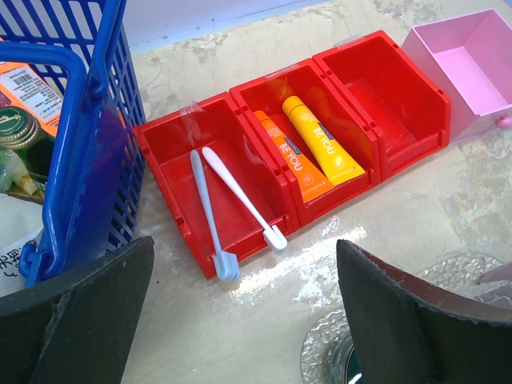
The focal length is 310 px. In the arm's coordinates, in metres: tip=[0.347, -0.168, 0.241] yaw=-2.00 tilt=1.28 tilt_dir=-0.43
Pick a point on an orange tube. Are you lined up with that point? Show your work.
Orange tube: at (314, 184)
Going straight down, the gripper lands at: (245, 301)
Gap right in the picture ≈ 0.077 m
Gap up in the picture ≈ 0.125 m
Picture right, in the arm's axes = (cos(yaw), sin(yaw)) = (cos(-2.00), sin(-2.00)) = (-0.416, -0.909)
Picture up, in the arm's axes = (-sin(yaw), cos(yaw)) = (0.909, -0.416)
Move = gap right × picture right + gap up × picture up = 0.077 × (-0.416, -0.909) + 0.125 × (0.909, -0.416) = (0.082, -0.122) m
New position = tip + move = (0.347, -0.168) + (0.082, -0.122) = (0.429, -0.290) m
Length of the move = √(0.082² + (-0.122)²) = 0.147 m
Lined up (within 0.02 m)? 0.147 ≥ 0.02, so no
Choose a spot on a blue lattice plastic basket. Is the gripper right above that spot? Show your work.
Blue lattice plastic basket: at (72, 42)
Going straight down, the gripper lands at: (245, 301)
Gap right in the picture ≈ -0.177 m
Gap up in the picture ≈ 0.227 m
Picture right, in the arm's axes = (cos(yaw), sin(yaw)) = (cos(-2.00), sin(-2.00)) = (-0.416, -0.909)
Picture up, in the arm's axes = (-sin(yaw), cos(yaw)) = (0.909, -0.416)
Move = gap right × picture right + gap up × picture up = -0.177 × (-0.416, -0.909) + 0.227 × (0.909, -0.416) = (0.280, 0.066) m
New position = tip + move = (0.347, -0.168) + (0.280, 0.066) = (0.627, -0.102) m
Length of the move = √(0.280² + 0.066²) = 0.288 m
Lined up (within 0.02 m)? 0.288 ≥ 0.02, so no
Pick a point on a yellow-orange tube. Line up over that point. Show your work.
Yellow-orange tube: at (340, 168)
Going straight down, the gripper lands at: (245, 301)
Gap right in the picture ≈ 0.110 m
Gap up in the picture ≈ 0.148 m
Picture right, in the arm's axes = (cos(yaw), sin(yaw)) = (cos(-2.00), sin(-2.00)) = (-0.416, -0.909)
Picture up, in the arm's axes = (-sin(yaw), cos(yaw)) = (0.909, -0.416)
Move = gap right × picture right + gap up × picture up = 0.110 × (-0.416, -0.909) + 0.148 × (0.909, -0.416) = (0.089, -0.162) m
New position = tip + move = (0.347, -0.168) + (0.089, -0.162) = (0.436, -0.330) m
Length of the move = √(0.089² + (-0.162)²) = 0.185 m
Lined up before the move (within 0.02 m)? 0.185 ≥ 0.02, so no
